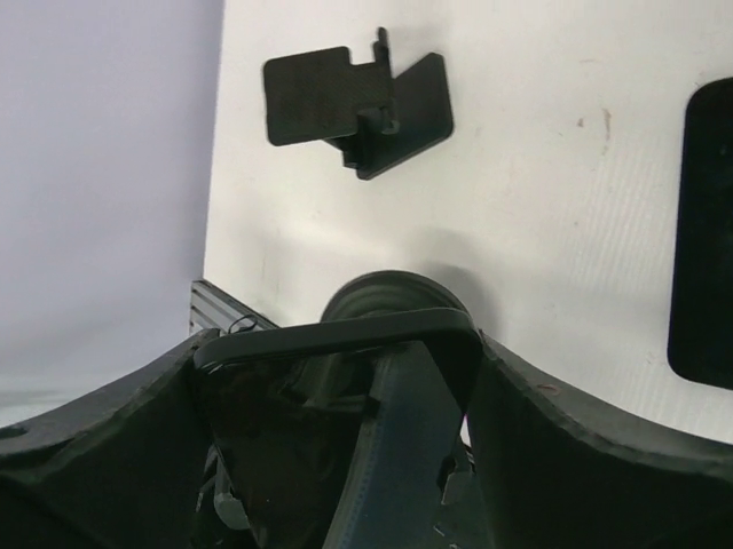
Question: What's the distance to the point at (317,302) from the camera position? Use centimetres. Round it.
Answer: About 53 cm.

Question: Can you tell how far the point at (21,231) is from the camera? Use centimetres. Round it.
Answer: Roughly 68 cm.

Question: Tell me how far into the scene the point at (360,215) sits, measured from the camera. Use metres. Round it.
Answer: It's 0.47 m away.

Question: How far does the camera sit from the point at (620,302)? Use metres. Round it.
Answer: It's 0.28 m away.

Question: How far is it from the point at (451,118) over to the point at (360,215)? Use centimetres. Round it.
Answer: Roughly 13 cm in a straight line.

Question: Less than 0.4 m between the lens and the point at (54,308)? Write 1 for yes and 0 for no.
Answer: 0

